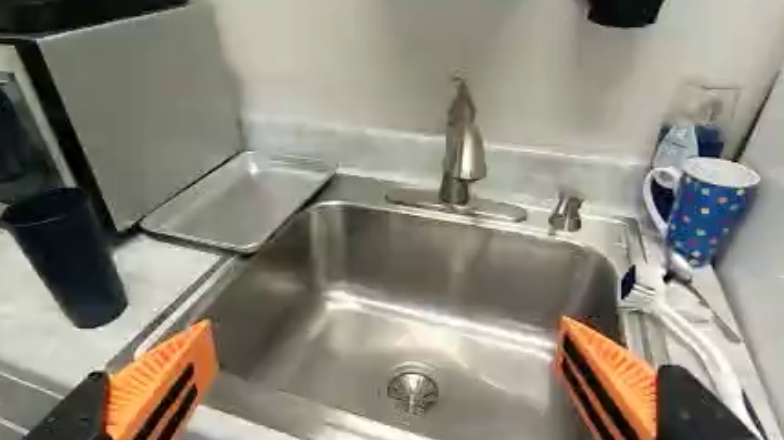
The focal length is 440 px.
Measured from the camera, the dotted mug is 592 mm away.
The dotted mug is approximately 140 mm in width.
Seen from the camera, the metal tray lies at a depth of 799 mm.
The distance separating the metal tray located at (229, 212) and the faucet located at (465, 163) is roughly 432 mm.
